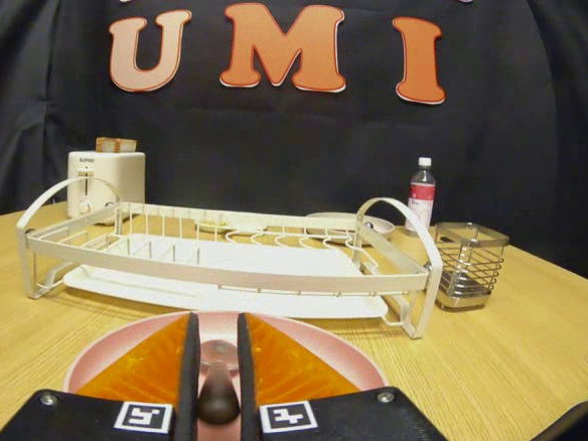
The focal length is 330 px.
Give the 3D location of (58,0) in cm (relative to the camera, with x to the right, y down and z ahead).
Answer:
(-78.2, -89.1, 68.1)

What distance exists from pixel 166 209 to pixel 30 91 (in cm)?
76.6

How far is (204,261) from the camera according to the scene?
0.439 meters

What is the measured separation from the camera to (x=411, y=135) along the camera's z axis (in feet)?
2.783

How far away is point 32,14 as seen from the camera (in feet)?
1.961

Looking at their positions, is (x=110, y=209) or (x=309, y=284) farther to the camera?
(x=110, y=209)

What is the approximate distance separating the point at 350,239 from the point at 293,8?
2.495 ft

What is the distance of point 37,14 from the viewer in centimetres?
61.7

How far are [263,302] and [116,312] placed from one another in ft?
0.497

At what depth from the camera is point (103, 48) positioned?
0.780 metres

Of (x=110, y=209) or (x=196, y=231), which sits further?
(x=196, y=231)

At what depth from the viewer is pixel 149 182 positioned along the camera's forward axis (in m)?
0.883

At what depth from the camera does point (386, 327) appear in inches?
12.28

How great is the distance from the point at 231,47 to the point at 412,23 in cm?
56.1

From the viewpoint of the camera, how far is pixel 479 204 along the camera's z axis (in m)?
0.881

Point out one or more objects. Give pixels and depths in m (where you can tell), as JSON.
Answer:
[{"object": "plastic bottle", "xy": [422, 194], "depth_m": 0.716}, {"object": "spoon", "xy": [217, 396]}, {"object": "white wire dish rack", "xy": [217, 265]}, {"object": "pink plate", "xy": [360, 368]}, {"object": "small metal wire basket", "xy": [469, 265]}, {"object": "white toaster", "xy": [111, 172], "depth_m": 0.542}]

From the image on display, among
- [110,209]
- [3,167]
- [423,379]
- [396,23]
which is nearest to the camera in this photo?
[423,379]

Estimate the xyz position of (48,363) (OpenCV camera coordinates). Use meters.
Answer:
(-0.170, 0.134, 0.175)
